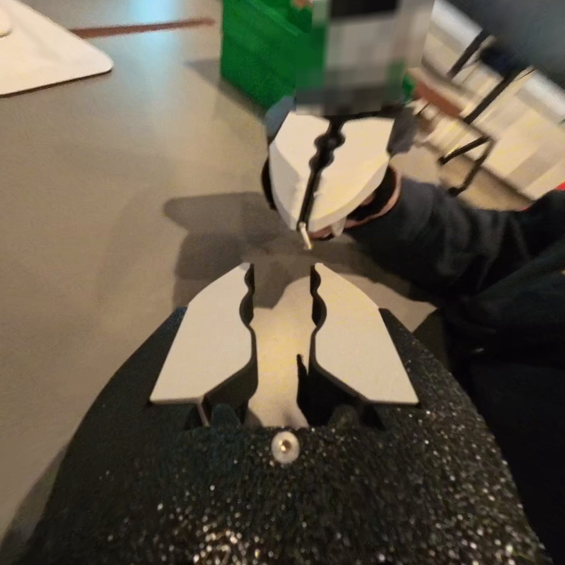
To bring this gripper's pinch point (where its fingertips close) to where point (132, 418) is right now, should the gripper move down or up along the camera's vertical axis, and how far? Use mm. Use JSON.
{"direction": "down", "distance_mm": 42}

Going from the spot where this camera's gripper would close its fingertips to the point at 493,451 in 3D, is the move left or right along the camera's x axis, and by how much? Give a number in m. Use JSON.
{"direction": "right", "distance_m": 0.047}

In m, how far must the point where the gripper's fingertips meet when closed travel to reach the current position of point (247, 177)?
0.19

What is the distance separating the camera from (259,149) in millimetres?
324

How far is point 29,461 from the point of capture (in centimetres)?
11.2

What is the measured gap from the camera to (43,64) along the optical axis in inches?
9.72

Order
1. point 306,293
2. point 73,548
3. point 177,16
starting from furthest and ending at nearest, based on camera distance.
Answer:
point 177,16, point 306,293, point 73,548

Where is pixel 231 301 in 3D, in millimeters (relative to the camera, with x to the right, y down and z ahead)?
(-21, 8, 97)

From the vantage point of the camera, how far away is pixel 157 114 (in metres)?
0.28

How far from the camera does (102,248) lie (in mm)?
177

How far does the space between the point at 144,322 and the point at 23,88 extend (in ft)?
0.86

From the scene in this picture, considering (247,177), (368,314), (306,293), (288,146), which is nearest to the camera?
(368,314)

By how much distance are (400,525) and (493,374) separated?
0.754 feet

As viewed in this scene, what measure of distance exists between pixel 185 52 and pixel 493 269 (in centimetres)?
55.2

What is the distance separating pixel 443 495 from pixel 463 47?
13.789 feet

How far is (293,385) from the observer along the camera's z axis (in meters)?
0.18

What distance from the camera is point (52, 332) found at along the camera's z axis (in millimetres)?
140

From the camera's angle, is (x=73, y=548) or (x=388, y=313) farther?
(x=388, y=313)

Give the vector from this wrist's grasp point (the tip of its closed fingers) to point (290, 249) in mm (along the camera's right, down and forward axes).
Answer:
(8, -25, 107)

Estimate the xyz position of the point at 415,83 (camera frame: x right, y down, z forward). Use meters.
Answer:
(0.316, -0.473, 0.563)

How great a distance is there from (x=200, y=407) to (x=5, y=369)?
0.460 feet

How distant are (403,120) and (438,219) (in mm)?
149

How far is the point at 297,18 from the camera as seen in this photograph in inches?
17.37

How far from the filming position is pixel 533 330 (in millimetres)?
194

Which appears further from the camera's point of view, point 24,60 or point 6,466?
point 24,60

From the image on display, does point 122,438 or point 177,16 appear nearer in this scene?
point 122,438

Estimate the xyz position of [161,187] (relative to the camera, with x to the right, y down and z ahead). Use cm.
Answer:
(-11.6, -9.1, 22.8)
